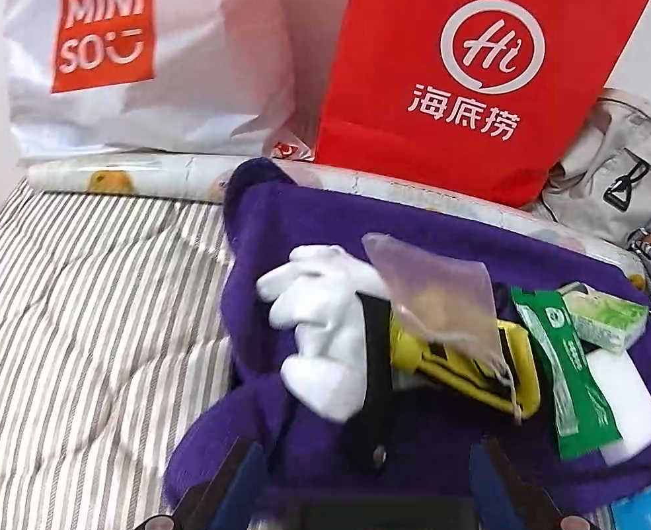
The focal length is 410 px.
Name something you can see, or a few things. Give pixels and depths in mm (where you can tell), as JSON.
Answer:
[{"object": "purple towel", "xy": [442, 246], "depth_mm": 301}, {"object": "clear pouch", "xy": [432, 293]}]

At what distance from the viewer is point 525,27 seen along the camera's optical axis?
0.252 m

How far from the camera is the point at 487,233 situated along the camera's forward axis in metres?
0.302

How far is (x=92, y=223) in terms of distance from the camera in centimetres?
27.9

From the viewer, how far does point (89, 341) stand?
218mm

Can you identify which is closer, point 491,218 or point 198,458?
point 198,458

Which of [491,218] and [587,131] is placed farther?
[587,131]

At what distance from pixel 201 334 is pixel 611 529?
307 mm

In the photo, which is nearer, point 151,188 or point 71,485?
point 71,485

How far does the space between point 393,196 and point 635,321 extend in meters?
0.207

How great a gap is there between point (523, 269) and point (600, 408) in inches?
5.40

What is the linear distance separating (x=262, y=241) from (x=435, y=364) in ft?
0.419

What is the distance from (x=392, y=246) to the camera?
27.1cm

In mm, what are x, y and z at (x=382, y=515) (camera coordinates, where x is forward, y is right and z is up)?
(125, 19, -89)

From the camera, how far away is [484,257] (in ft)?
1.007

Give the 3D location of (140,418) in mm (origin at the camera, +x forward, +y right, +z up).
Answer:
(193, -103, -78)

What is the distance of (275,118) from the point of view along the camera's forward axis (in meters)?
0.332

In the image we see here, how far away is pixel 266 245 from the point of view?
254 millimetres
